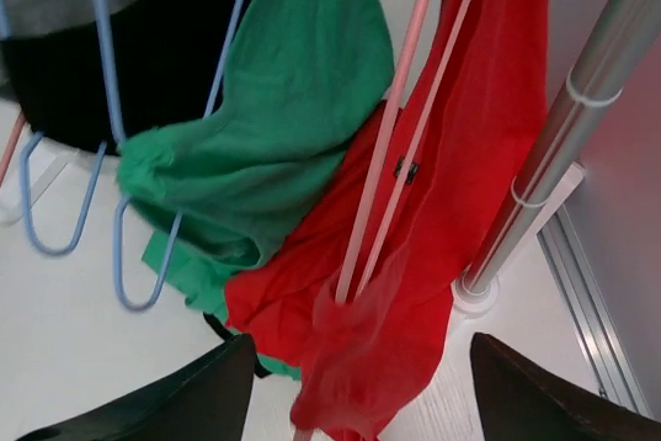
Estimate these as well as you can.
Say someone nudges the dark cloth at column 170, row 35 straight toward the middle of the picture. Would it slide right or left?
right
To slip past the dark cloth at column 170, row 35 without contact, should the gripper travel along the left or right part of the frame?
right
